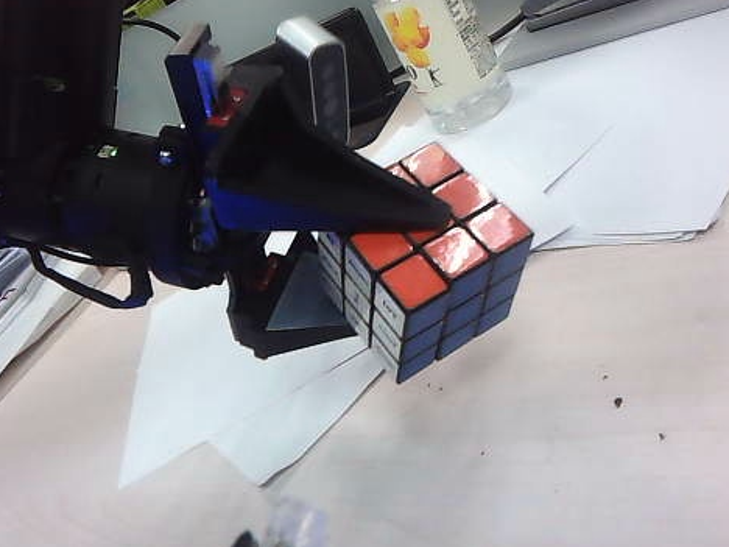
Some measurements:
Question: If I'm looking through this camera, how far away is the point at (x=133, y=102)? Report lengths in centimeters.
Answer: 90.7 cm.

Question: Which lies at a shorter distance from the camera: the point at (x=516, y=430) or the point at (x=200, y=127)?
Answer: The point at (x=200, y=127).

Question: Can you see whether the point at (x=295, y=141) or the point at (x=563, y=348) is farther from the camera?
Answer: The point at (x=563, y=348).

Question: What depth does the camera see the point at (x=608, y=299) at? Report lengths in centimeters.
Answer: 33.0 cm.

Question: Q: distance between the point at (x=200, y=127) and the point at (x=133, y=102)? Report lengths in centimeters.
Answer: 71.3 cm.

